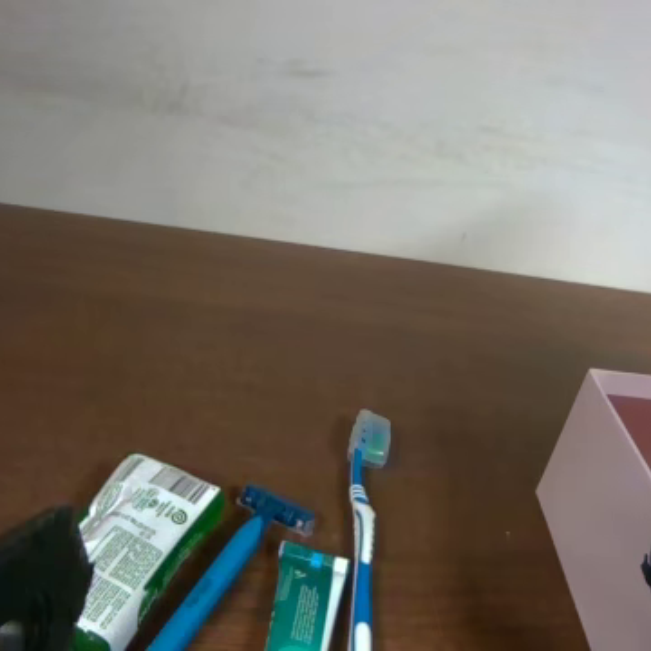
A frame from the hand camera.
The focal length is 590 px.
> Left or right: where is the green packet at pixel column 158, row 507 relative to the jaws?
To line up with the green packet at pixel column 158, row 507, the gripper must shift left.
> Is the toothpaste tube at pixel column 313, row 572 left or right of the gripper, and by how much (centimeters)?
Centering the tool tip on the toothpaste tube at pixel column 313, row 572 calls for a sideways translation of 2.8 centimeters left.
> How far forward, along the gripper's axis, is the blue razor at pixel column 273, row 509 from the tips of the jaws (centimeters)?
Counting only the direction the gripper points, the blue razor at pixel column 273, row 509 is ahead of the jaw tips by 15.7 centimeters.
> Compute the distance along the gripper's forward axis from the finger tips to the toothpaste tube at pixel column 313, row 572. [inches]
The remaining forward travel before the fingers are even with the toothpaste tube at pixel column 313, row 572 is 4.8 inches.
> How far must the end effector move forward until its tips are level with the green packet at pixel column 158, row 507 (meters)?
The green packet at pixel column 158, row 507 lies ahead of the gripper tips, along the gripper axis, by 0.128 meters.
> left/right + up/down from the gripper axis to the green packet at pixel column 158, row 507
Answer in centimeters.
The sideways and vertical offset from the gripper's axis to the green packet at pixel column 158, row 507 is 9.6 centimeters left and 11.6 centimeters down.
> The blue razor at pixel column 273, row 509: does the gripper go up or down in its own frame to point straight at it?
In the gripper's own frame, the vertical direction toward the blue razor at pixel column 273, row 509 is down.
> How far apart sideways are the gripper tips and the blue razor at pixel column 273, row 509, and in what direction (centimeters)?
The lateral shift required before the jaws line up with the blue razor at pixel column 273, row 509 is 5.1 centimeters left.
